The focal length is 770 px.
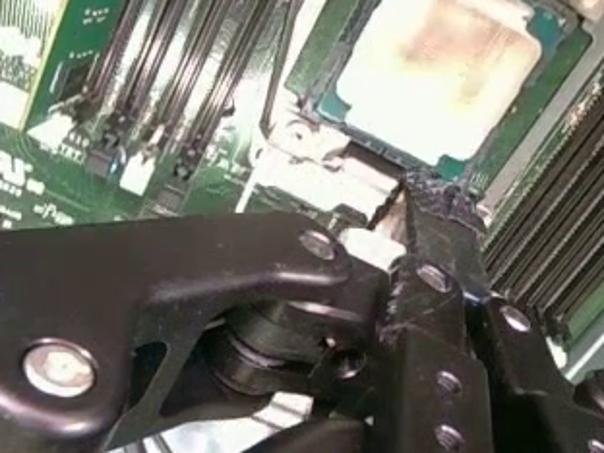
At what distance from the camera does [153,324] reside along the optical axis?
0.290ft

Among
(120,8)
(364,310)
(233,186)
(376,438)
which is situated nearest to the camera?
(376,438)

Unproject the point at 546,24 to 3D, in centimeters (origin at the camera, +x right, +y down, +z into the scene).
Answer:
(6.2, -5.1, 19.3)

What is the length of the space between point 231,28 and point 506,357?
0.415 feet

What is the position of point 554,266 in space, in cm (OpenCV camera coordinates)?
(7.8, 1.2, 23.0)

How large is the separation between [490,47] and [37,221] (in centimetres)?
14.3

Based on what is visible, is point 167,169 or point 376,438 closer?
point 376,438

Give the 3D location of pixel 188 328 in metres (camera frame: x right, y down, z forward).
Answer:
(-0.014, 0.013, 0.096)

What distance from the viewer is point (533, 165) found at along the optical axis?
0.216 meters

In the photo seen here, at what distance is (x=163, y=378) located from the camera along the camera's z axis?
0.320ft

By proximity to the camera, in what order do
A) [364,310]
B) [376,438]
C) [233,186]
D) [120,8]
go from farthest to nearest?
[233,186] → [120,8] → [364,310] → [376,438]

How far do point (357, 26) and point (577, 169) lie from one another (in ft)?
0.247

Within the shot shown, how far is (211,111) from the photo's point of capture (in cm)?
21.7

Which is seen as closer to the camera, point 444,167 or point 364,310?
point 364,310

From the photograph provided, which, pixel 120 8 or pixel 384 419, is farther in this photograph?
pixel 120 8

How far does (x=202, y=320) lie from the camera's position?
0.098 m

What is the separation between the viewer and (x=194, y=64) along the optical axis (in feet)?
0.689

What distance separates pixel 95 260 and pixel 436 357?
42mm

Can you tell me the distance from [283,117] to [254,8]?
29 millimetres

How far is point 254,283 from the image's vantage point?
0.101 m

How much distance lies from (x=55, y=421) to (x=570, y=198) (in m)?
0.184

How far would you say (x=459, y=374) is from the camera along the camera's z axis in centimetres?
9.3

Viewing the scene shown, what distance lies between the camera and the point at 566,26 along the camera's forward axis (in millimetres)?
194
